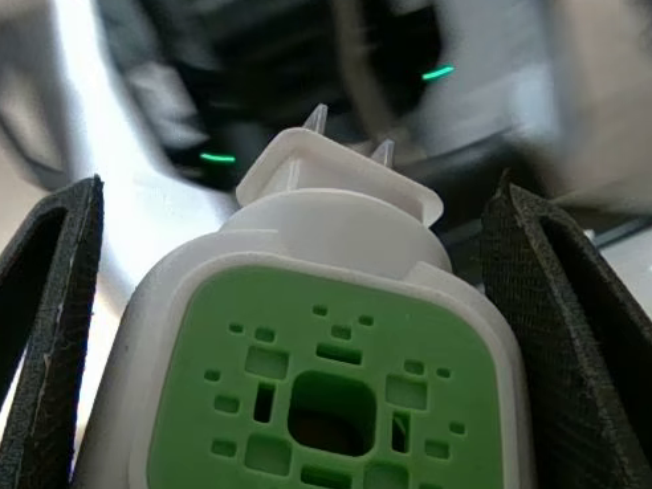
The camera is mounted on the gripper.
<question>Is the point at (357, 461) farther from the camera than the point at (532, 324), or is it the other way around?
[A] the point at (357, 461)
[B] the point at (532, 324)</question>
<answer>[B]</answer>
<question>Report the depth value at the point at (191, 334).
[A] 94 mm
[B] 20 mm
[C] 56 mm
[D] 33 mm</question>
<answer>[A]</answer>
<question>Estimate the distance that separates the point at (371, 476) and the point at (553, 432).
[A] 44 mm
[B] 24 mm</question>
<answer>[B]</answer>
<question>Let me know the depth of the point at (553, 432).
[A] 56 mm
[B] 31 mm
[C] 185 mm
[D] 102 mm</question>
<answer>[D]</answer>
<question>Depth reading at the point at (371, 476)?
[A] 90 mm
[B] 57 mm
[C] 141 mm</question>
<answer>[A]</answer>
<question>Report the point-to-point distance between the point at (471, 464) and the point at (191, 334).
[A] 33 mm
[B] 16 mm</question>
<answer>[A]</answer>
